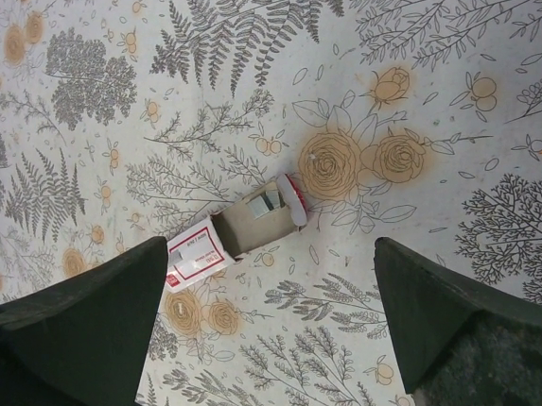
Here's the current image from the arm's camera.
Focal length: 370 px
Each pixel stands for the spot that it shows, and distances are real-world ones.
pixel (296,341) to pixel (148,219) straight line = 6.1 inches
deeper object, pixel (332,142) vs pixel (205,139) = Pixel (205,139)
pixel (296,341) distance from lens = 9.8 inches
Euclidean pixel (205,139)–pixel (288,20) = 3.8 inches
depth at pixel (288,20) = 8.8 inches
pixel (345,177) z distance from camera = 8.6 inches
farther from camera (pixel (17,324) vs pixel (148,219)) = Pixel (148,219)
